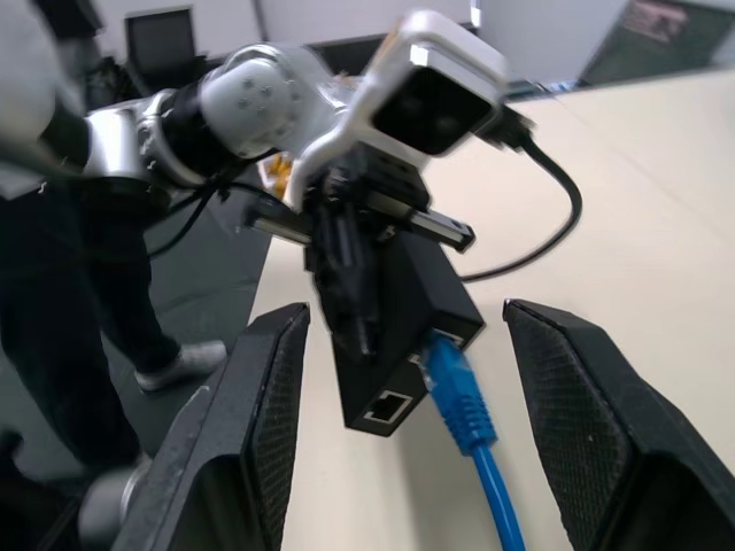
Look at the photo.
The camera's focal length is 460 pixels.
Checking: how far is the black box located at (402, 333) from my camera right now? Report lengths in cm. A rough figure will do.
Roughly 14cm
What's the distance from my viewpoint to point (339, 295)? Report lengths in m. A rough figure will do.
Roughly 0.16m
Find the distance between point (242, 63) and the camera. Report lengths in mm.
Roughly 254mm
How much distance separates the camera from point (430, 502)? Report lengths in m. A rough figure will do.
Roughly 0.23m
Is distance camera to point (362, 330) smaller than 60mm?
No
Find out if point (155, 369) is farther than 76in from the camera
No
